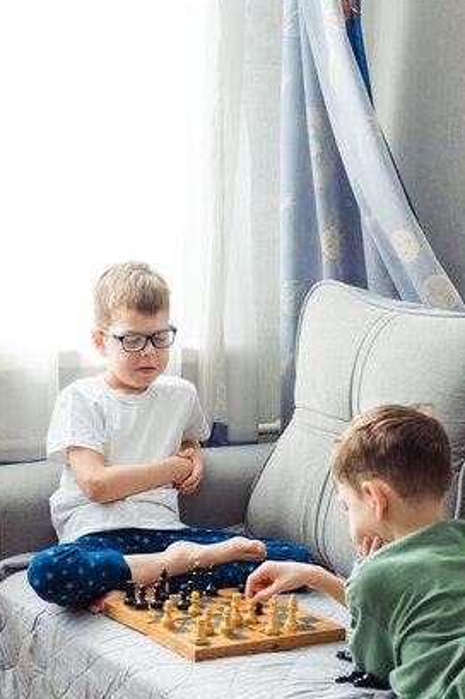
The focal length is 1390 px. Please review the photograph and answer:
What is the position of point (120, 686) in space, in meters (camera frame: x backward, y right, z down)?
(-2.30, -0.18, 0.55)

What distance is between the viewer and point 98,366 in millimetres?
3222

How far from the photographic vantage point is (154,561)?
2.62 metres

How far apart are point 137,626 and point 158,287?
2.53ft

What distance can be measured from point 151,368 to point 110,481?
26 cm

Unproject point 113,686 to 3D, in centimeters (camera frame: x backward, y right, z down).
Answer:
(-232, -20, 56)

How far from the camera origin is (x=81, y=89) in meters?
3.14

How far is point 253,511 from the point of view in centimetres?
307

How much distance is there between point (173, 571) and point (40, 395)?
2.25 ft

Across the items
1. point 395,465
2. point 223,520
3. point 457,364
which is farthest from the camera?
point 223,520

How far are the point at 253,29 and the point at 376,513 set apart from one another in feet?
5.54

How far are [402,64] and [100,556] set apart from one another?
1545 mm

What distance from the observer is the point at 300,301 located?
3.38 metres

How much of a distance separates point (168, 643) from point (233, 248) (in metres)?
1.28

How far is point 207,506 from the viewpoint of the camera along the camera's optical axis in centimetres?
309

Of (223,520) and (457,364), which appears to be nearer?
(457,364)

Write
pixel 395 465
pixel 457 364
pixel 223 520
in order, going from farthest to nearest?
pixel 223 520, pixel 457 364, pixel 395 465

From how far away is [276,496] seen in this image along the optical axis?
3021 mm

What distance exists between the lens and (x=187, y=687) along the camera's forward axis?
7.15 ft

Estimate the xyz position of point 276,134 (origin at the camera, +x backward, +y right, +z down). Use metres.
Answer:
(-3.51, 0.11, -0.55)

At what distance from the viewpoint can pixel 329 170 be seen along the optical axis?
10.9 feet

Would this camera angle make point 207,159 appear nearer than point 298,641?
No

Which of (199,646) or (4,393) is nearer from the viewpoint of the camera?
(199,646)
